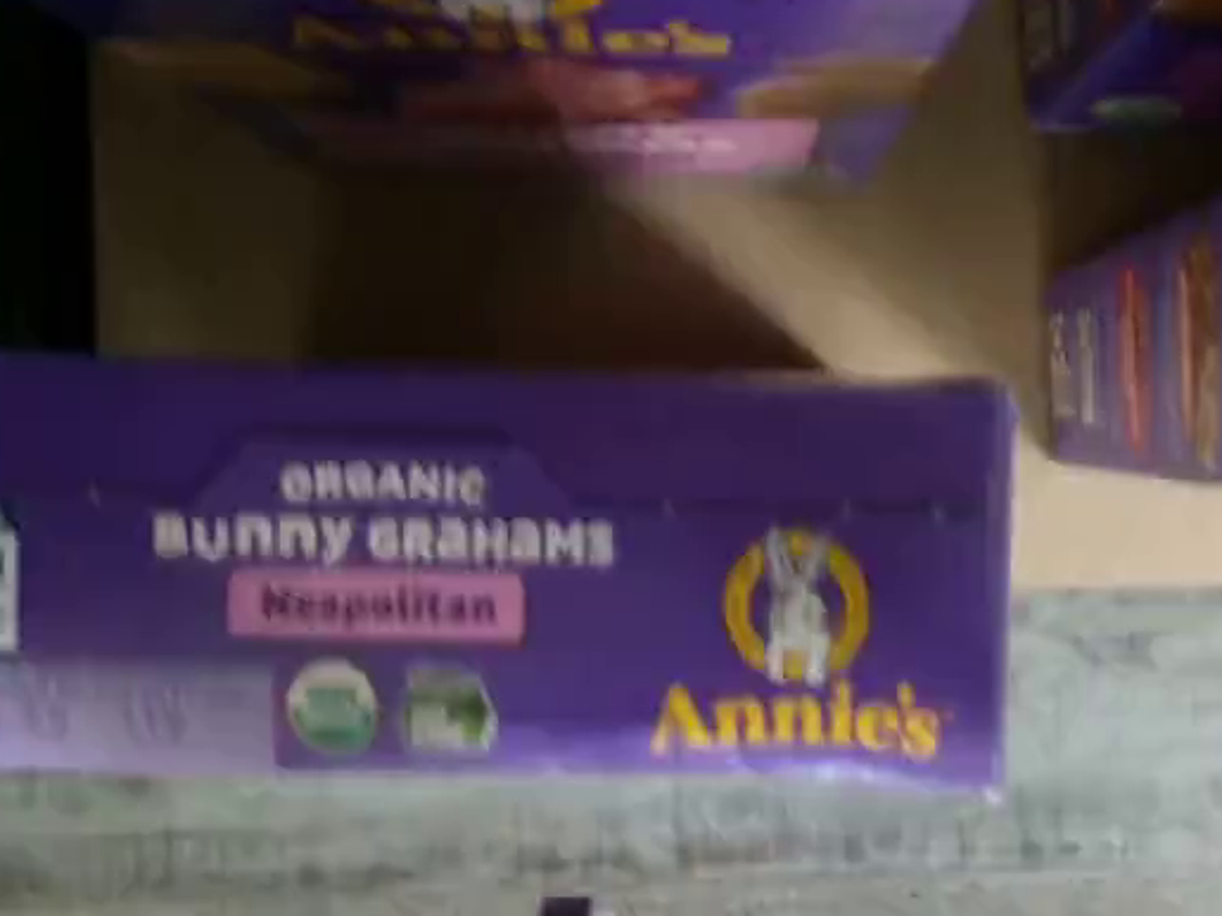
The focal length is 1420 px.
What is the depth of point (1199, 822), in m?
0.419
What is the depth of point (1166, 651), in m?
0.423
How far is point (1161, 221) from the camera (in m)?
0.356
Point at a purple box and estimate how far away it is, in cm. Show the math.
Pixel: (200, 570)
Edge pixels: (461, 769), (471, 378)
Apparent size = √((471 - 461)² + (769 - 378)²) = 391 px
Real size ≈ 4.3 cm
Depth = focal length × real size / apparent size = 1420 × 4.3 / 391 = 15.6 cm
